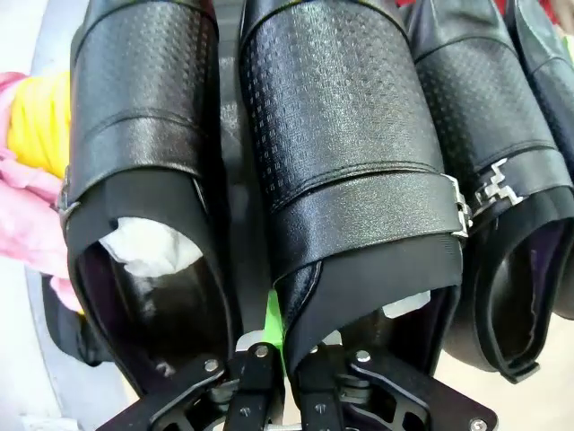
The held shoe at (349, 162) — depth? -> It's about 10.1 cm away.
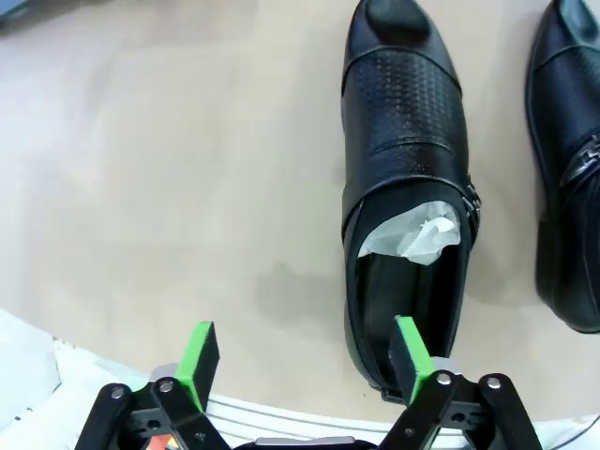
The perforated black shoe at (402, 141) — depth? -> It's about 16.5 cm away.
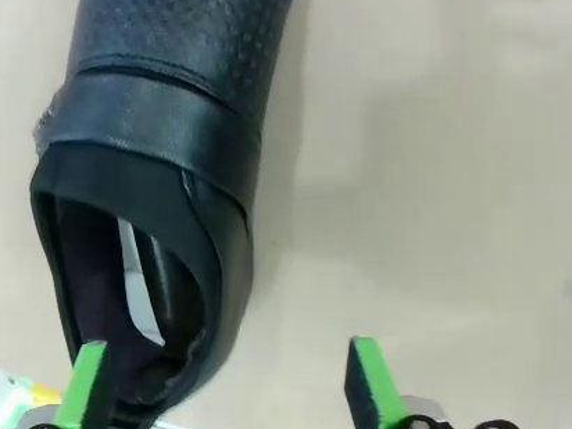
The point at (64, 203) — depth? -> It's about 16.8 cm away.
